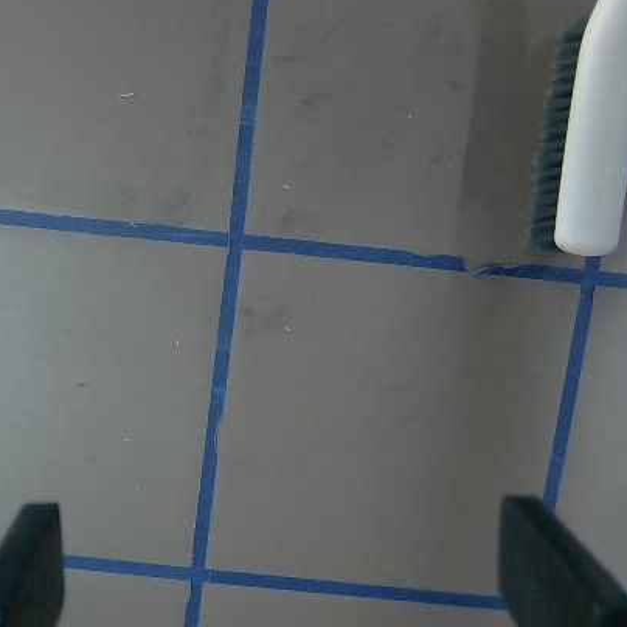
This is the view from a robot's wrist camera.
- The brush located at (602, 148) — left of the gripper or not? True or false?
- false
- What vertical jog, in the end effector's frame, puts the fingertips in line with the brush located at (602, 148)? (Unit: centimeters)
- up 9.3 centimetres
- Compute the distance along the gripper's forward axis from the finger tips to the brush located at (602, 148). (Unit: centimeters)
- 26.5 centimetres
